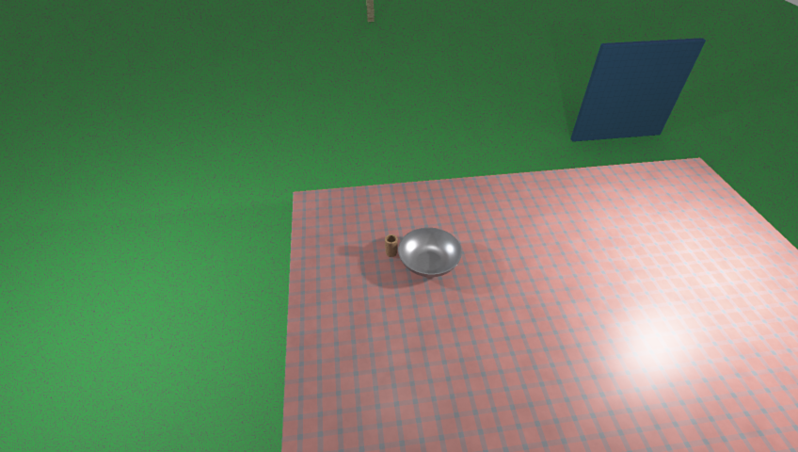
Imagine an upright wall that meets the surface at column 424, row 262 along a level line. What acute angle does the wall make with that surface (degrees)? 90
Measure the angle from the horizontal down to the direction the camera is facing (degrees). 44
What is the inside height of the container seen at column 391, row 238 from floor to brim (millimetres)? 45
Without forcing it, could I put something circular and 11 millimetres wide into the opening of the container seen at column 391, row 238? yes
